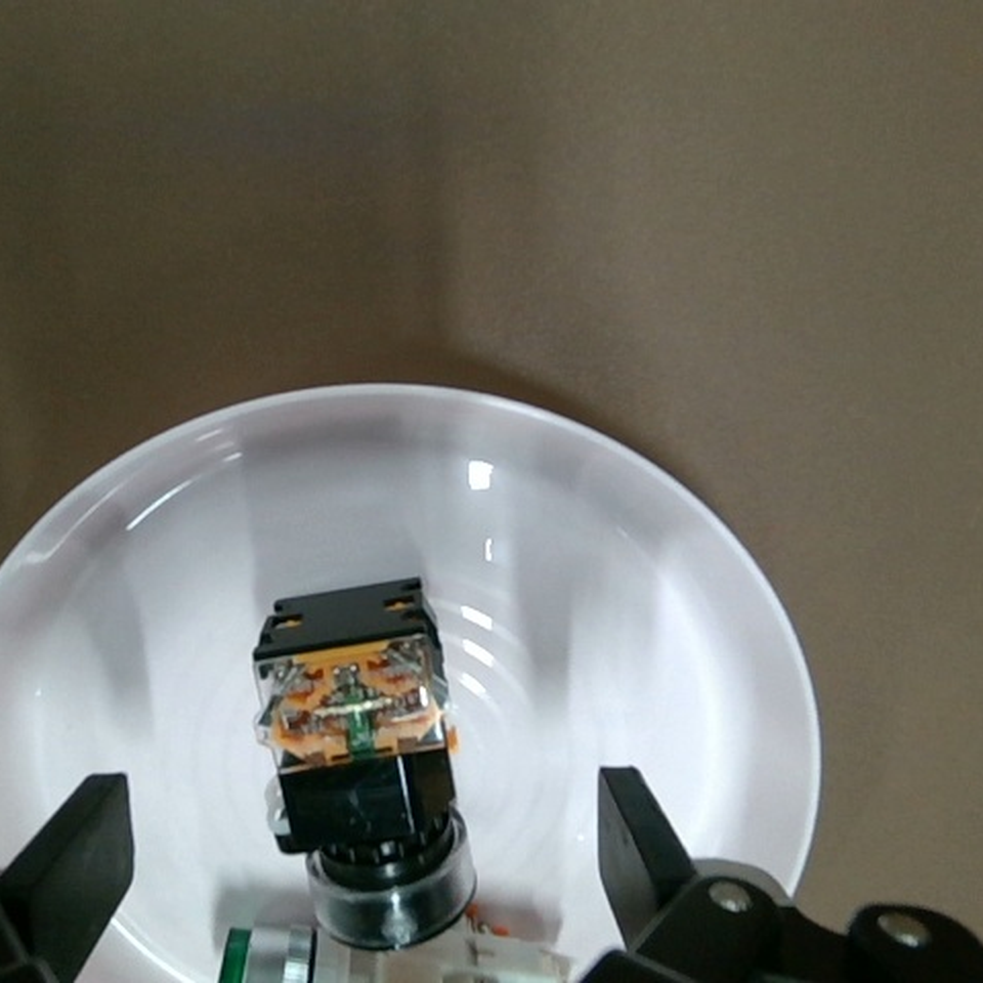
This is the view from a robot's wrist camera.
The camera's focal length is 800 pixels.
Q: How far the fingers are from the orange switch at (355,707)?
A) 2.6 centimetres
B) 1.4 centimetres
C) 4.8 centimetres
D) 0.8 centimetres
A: A
